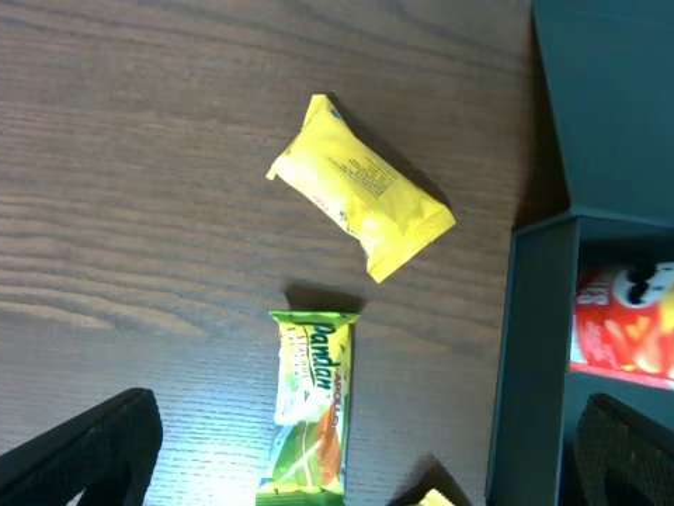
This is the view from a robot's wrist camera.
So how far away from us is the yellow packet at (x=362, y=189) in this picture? 27.3 cm
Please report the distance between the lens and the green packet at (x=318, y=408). 27.5 cm
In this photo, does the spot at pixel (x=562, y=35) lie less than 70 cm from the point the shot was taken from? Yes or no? yes
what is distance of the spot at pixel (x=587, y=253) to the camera 28.9 cm
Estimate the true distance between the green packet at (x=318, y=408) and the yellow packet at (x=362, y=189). 13.4 cm
